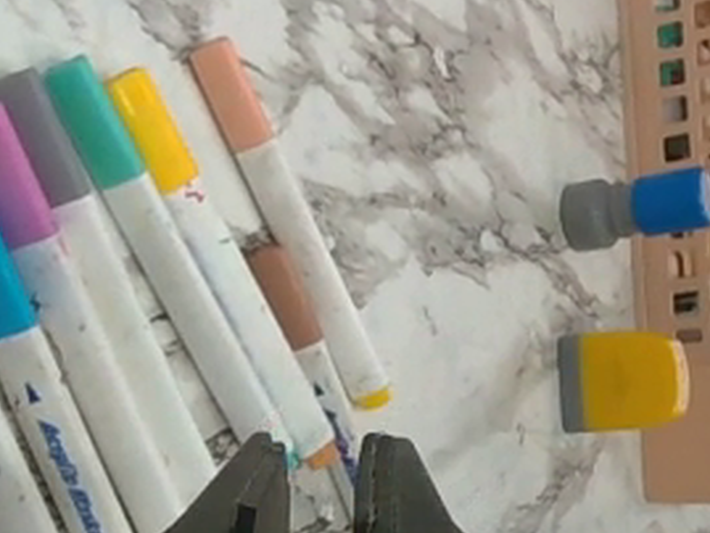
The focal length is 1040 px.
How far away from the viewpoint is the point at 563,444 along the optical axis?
451 mm

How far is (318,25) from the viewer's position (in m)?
0.341

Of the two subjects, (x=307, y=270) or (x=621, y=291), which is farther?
(x=621, y=291)

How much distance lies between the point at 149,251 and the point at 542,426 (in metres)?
0.231

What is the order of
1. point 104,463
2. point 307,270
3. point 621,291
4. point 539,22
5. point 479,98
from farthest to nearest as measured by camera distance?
point 621,291
point 539,22
point 479,98
point 307,270
point 104,463

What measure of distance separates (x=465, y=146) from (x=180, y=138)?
0.171 m

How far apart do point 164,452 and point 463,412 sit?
161mm

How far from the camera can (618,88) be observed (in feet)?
1.829

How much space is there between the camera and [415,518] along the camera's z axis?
106 millimetres

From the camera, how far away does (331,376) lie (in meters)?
0.306

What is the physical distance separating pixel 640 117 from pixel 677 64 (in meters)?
0.034

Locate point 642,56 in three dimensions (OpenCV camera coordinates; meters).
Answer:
(0.155, -0.112, 0.561)

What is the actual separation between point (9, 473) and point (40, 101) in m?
0.081

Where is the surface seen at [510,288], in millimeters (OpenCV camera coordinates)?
(64, 10, 428)

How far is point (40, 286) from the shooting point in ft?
0.754

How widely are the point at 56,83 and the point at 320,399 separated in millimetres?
118

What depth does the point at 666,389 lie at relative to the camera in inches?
16.86

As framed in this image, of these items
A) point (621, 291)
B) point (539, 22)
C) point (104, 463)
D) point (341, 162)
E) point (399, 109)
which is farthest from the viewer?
point (621, 291)

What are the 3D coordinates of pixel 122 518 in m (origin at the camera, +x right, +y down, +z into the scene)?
(-0.053, 0.058, 0.235)

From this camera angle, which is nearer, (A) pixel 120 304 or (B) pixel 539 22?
(A) pixel 120 304

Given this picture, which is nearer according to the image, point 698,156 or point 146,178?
point 146,178

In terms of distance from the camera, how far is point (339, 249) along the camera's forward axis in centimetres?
33.3

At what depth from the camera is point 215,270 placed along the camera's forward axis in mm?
270
